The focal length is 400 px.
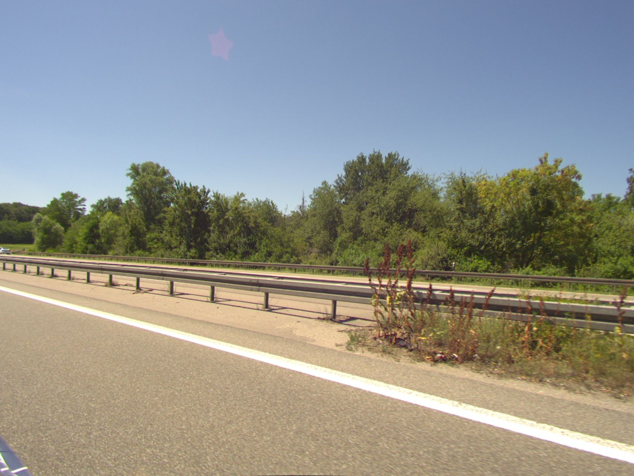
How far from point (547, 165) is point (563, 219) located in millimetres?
3879

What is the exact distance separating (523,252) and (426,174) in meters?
26.1

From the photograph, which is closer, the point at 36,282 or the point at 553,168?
the point at 36,282

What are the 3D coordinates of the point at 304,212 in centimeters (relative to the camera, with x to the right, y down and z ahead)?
(-228, -436, 6914)

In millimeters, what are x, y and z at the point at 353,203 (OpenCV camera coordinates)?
(5560, -5160, 60649)

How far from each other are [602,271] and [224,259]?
111 feet

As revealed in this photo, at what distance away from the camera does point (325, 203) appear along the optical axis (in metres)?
62.9

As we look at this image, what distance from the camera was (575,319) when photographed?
513 cm

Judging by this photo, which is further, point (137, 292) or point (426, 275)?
point (426, 275)

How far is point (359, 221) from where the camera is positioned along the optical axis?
56.2 meters

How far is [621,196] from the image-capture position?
193 ft

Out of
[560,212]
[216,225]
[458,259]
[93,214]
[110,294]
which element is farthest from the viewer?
[93,214]

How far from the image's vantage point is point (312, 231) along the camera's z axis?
214ft

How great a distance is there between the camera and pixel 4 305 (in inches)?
370

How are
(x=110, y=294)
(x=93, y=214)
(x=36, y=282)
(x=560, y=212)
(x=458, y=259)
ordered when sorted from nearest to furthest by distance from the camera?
1. (x=110, y=294)
2. (x=36, y=282)
3. (x=560, y=212)
4. (x=458, y=259)
5. (x=93, y=214)

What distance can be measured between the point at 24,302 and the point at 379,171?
5586 cm

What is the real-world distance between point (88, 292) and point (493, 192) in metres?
25.5

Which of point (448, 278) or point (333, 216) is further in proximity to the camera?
point (333, 216)

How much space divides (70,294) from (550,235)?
30.2 meters

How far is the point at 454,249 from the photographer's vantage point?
29.3 metres

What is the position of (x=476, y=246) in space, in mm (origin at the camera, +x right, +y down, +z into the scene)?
(11394, 619, 28764)

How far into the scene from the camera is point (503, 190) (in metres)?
26.6

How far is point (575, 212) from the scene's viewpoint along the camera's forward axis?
25332 mm
